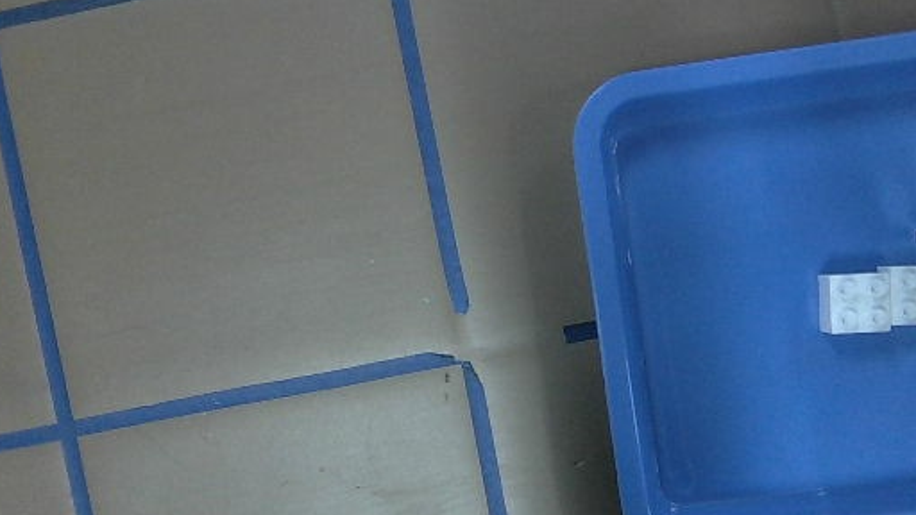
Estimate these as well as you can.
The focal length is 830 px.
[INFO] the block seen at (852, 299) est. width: 0.04 m
